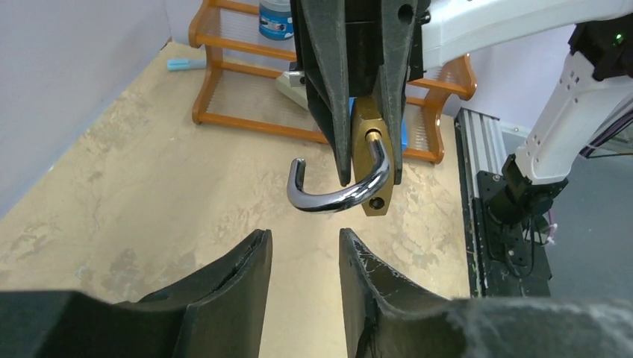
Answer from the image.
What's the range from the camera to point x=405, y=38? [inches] ~6.0in
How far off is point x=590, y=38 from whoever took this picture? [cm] ~32.6cm
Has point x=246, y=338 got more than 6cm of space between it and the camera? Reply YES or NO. YES
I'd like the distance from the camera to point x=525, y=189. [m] ~0.483m
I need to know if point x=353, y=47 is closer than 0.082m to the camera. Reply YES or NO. NO
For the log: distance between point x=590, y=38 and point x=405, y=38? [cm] ~30.3cm
